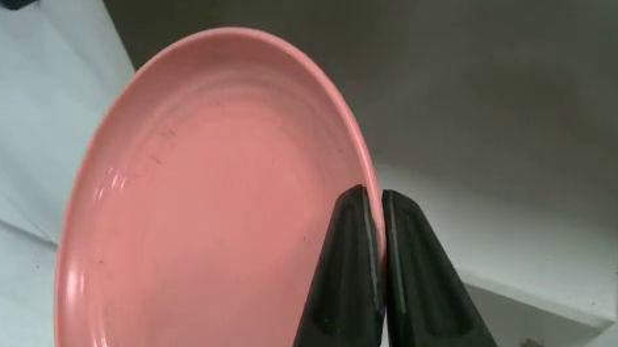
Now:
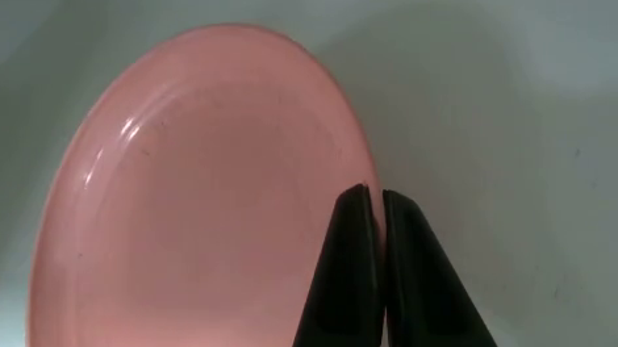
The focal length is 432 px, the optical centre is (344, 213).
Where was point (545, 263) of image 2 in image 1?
[489, 159]
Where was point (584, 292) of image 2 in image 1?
[499, 170]
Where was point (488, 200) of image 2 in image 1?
[475, 135]
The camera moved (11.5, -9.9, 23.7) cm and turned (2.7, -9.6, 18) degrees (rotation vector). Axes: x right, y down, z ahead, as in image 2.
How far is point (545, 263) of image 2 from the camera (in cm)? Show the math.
In image 1: (489, 159)
Lens distortion: small
With the camera's turn undone = (489, 159) rotated by (-2.7, 9.6, -18) degrees = (550, 120)
Shift in y = 120 - 263 = -143 px
Pixels from centre = 120 - 213 = -93 px
Depth = (focal length · move down - pixels from centre · move ahead) / shift = (432 · (-9.9) - (-93) · 23.7) / (-143) = (-4276.8 - (-2204.1)) / (-143) = -2072.7 / (-143) = 14.5 cm
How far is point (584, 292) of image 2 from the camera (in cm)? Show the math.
In image 1: (499, 170)
Lens distortion: small
With the camera's turn undone = (499, 170) rotated by (-2.7, 9.6, -18) degrees = (564, 127)
Shift in y = 127 - 292 = -165 px
Pixels from centre = 127 - 213 = -86 px
Depth = (focal length · move down - pixels from centre · move ahead) / shift = (432 · (-9.9) - (-86) · 23.7) / (-165) = (-4276.8 - (-2038.2)) / (-165) = -2238.6 / (-165) = 13.6 cm
